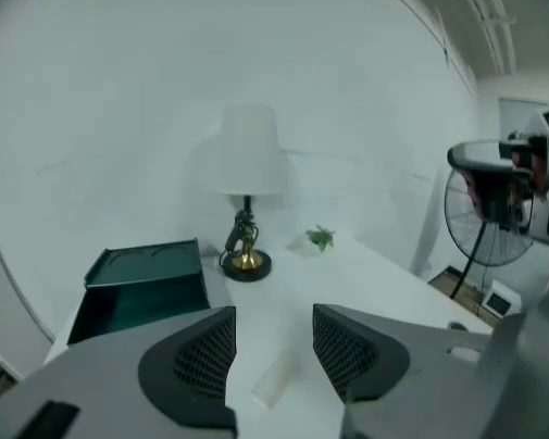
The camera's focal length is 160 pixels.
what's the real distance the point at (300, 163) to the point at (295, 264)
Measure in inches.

12.0 inches

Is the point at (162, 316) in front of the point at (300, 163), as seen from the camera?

yes

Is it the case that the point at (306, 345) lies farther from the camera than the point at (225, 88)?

no

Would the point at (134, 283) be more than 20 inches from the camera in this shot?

no

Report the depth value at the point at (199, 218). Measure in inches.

17.1 inches

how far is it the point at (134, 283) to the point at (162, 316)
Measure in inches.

3.7 inches

